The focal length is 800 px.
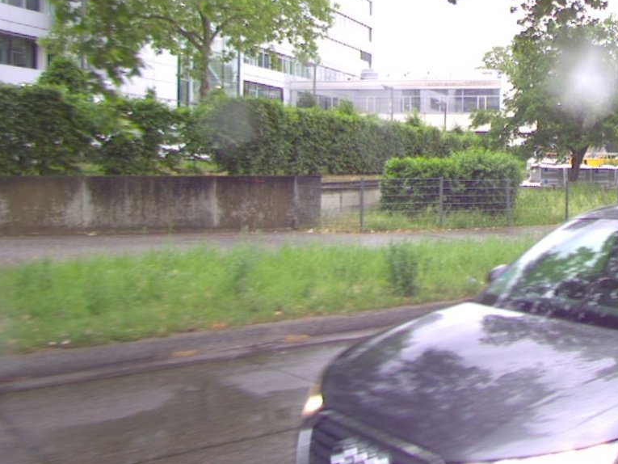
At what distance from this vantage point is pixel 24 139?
17.2m

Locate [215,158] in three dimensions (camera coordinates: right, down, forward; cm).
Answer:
(-213, -168, 1965)

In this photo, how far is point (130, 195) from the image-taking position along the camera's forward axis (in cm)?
1826

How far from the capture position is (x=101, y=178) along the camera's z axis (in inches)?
707

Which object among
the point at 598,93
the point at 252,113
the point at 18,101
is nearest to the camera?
the point at 18,101

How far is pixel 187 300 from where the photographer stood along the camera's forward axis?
9031mm

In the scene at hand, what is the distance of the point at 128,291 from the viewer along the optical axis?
939 centimetres

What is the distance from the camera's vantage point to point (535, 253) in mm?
3880

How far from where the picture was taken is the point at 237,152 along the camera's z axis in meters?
19.7

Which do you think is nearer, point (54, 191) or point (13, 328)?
point (13, 328)

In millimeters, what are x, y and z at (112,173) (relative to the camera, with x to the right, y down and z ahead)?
(-4121, -1263, 18361)

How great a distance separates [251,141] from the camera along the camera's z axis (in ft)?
65.7

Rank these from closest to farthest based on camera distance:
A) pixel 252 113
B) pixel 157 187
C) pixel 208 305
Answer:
1. pixel 208 305
2. pixel 157 187
3. pixel 252 113

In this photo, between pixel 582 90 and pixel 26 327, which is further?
pixel 582 90

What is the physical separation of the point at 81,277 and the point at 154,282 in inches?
52.7

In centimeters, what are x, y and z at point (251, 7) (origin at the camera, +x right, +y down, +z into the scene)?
(-195, -771, 2901)

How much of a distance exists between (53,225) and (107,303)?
9.47 metres

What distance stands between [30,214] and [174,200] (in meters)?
2.91

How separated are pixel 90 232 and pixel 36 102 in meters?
2.72

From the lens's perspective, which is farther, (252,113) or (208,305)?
(252,113)

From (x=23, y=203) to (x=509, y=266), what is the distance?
14923 mm

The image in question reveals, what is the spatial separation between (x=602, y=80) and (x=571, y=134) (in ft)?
12.6

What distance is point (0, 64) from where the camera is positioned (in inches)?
2251
